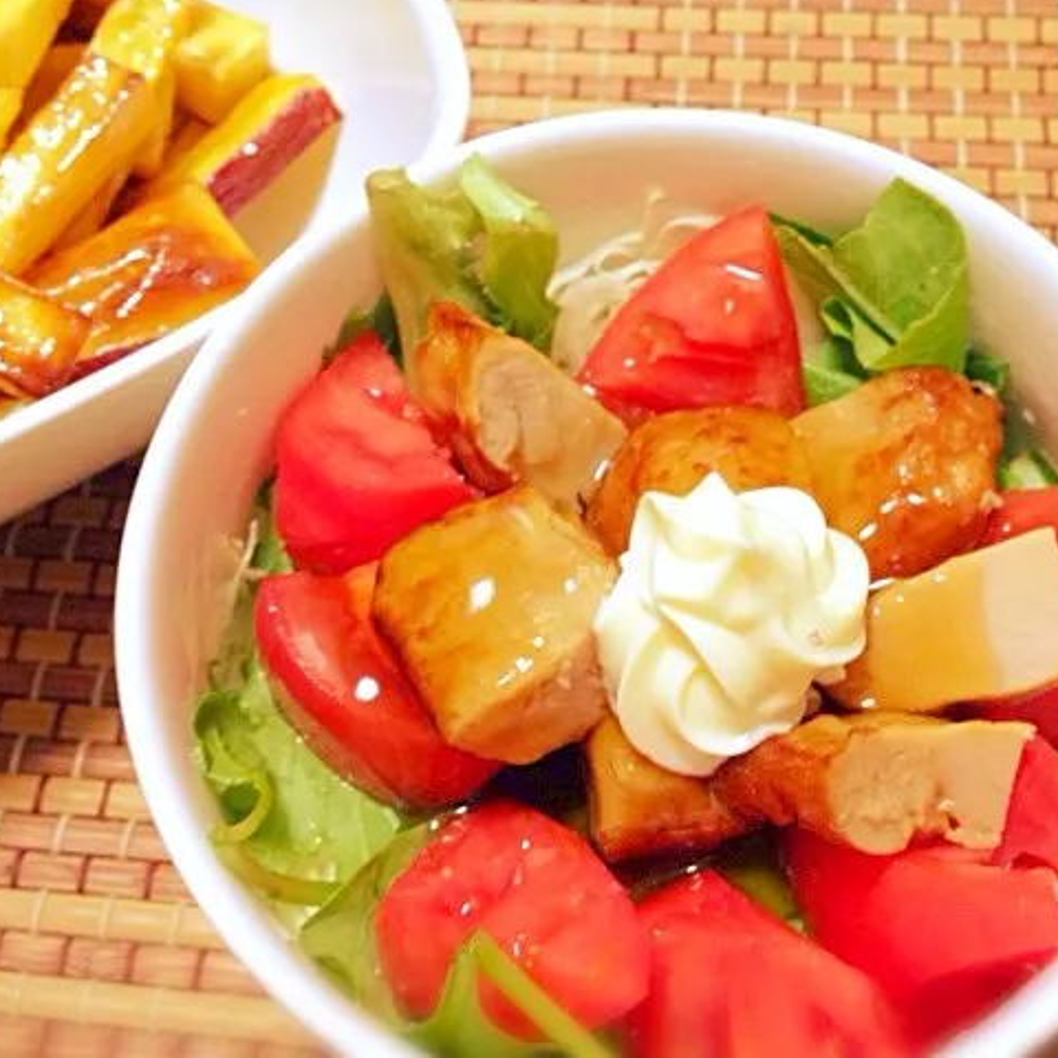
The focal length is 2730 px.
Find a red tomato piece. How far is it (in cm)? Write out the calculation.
Position in the image: (519, 915)
Edges: (389, 889), (649, 948)
Size in pixels = sqrt((649 - 389)^2 + (948 - 889)^2) = 267 px
True size: about 3.1 cm
Depth = focal length * true size / size in pixels = 2730 * 3.1 / 267 = 31.7 cm
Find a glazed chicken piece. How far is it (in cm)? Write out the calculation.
Position in the image: (882, 779)
Edges: (717, 783), (1015, 776)
Size in pixels = sqrt((1015 - 717)^2 + (783 - 776)^2) = 298 px
True size: about 3.4 cm
Depth = focal length * true size / size in pixels = 2730 * 3.4 / 298 = 31.1 cm
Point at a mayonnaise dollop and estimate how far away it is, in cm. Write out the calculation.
Position in the image: (726, 620)
Edges: (640, 750), (810, 497)
Size in pixels = sqrt((810 - 640)^2 + (750 - 497)^2) = 305 px
True size: about 3.6 cm
Depth = focal length * true size / size in pixels = 2730 * 3.6 / 305 = 32.2 cm
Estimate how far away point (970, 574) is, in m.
0.33
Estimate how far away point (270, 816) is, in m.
0.34
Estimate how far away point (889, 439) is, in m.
0.34
